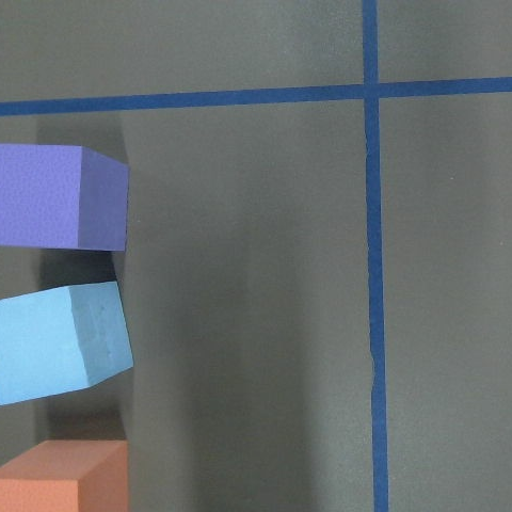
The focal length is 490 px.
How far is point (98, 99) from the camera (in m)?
0.350
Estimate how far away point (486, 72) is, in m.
0.335
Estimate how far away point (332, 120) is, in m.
0.341
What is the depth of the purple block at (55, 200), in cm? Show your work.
Physical span ≈ 6.0 cm
Opposite edges: (54, 248), (58, 145)
Span in pixels = √((58 - 54)² + (248 - 145)²) = 103 px
Depth = focal length × physical span / span in pixels = 490 × 6.0 / 103 = 28.5 cm
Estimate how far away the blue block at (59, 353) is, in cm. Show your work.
Physical span ≈ 6.1 cm
Opposite edges: (46, 291), (67, 391)
Span in pixels = √((67 - 46)² + (391 - 291)²) = 102 px
Depth = focal length × physical span / span in pixels = 490 × 6.1 / 102 = 29.3 cm
